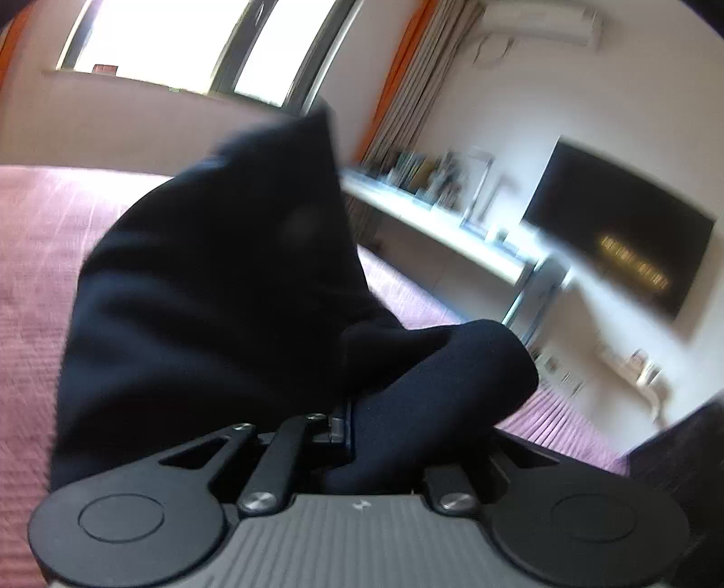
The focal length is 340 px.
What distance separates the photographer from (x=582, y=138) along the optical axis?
1.391 meters

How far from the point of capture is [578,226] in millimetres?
1443

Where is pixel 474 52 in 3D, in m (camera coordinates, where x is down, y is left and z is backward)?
(-1.973, -0.847, -1.767)

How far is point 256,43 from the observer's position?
1413mm

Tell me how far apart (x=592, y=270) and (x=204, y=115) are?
7.362ft

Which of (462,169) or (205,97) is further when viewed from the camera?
(462,169)

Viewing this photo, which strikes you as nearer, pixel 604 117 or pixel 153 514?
pixel 153 514

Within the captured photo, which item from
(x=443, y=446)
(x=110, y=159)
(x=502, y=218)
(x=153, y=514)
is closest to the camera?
(x=153, y=514)

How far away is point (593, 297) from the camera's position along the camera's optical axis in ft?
4.810

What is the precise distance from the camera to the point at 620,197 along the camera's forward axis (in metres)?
1.251

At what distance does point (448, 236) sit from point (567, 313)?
79.8 centimetres

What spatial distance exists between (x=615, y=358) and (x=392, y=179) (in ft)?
5.583

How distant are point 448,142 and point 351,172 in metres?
0.712

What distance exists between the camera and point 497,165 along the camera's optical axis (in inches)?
71.40

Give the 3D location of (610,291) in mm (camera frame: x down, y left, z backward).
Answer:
(-169, -1307, -1396)

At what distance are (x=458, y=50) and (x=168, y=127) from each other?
6.858ft

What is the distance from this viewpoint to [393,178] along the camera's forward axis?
204.3cm

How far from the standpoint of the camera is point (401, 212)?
5.608ft

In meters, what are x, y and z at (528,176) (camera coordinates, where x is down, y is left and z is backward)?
(-0.869, -1.002, -1.678)

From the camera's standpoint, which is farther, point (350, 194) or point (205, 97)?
point (350, 194)

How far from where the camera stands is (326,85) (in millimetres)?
1757

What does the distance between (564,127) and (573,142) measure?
0.117 m

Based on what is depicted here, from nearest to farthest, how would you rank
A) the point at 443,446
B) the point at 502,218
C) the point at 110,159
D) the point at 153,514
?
the point at 153,514
the point at 443,446
the point at 110,159
the point at 502,218
